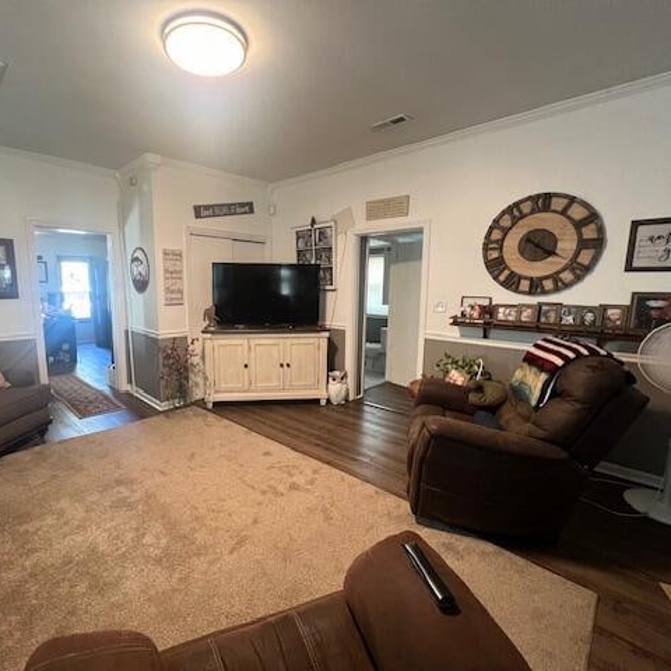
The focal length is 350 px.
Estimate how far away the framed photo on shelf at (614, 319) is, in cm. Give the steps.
Endpoints: (601, 318), (628, 318)
Physical size ≈ 19.7 cm
Apparent size = 628 - 601 = 27 px
Depth = focal length × physical size / apparent size = 350 × 19.7 / 27 = 255.4 cm
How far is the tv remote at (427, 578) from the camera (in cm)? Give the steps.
Endpoints: (408, 542), (453, 613)
Physical size ≈ 21.1 cm
Apparent size = √((453 - 408)² + (613 - 542)²) = 84 px
Depth = focal length × physical size / apparent size = 350 × 21.1 / 84 = 87.9 cm
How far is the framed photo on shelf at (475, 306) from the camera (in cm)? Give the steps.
Endpoints: (459, 308), (491, 308)
Physical size ≈ 28.2 cm
Apparent size = 491 - 459 = 32 px
Depth = focal length × physical size / apparent size = 350 × 28.2 / 32 = 308.4 cm
